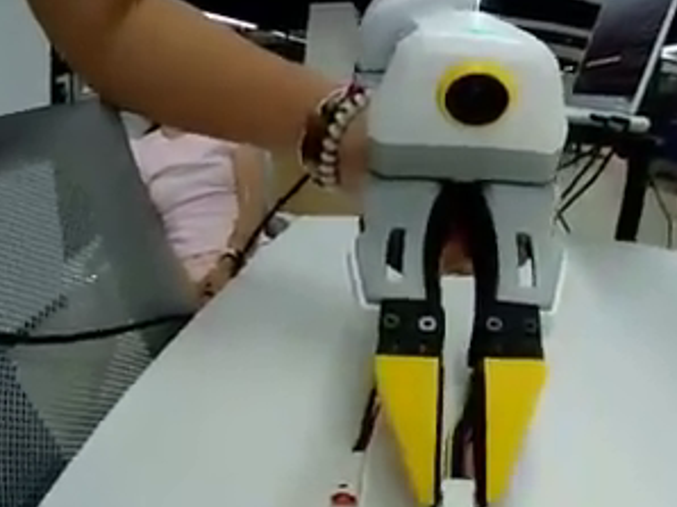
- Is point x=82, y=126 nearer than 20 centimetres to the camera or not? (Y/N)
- N.
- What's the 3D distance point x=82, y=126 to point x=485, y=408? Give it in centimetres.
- Approximately 31 centimetres.
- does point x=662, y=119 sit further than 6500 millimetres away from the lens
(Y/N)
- N.
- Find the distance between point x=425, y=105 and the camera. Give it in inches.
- Approximately 7 inches.
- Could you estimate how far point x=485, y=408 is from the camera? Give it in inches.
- Approximately 5 inches.
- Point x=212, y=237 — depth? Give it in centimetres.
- Approximately 105 centimetres.
